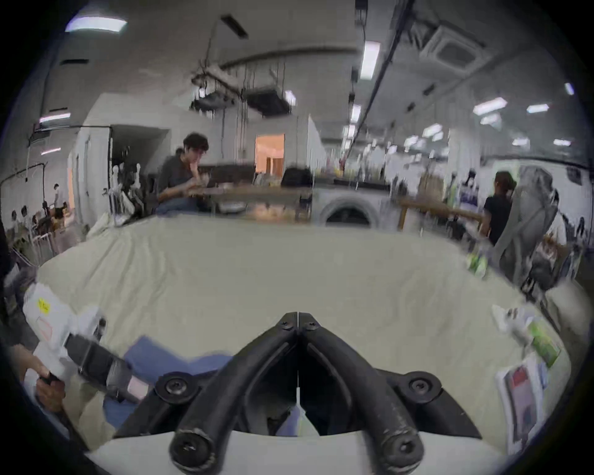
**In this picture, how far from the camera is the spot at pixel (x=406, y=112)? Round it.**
It's 221 in away.

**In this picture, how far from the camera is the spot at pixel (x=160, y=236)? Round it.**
It's 25 in away.

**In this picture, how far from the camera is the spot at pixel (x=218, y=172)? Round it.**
It's 46 in away.

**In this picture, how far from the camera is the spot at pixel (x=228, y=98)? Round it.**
It's 171 in away.

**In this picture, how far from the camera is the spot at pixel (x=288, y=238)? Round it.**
It's 28 in away.

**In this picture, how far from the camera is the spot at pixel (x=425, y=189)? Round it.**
It's 44 in away.

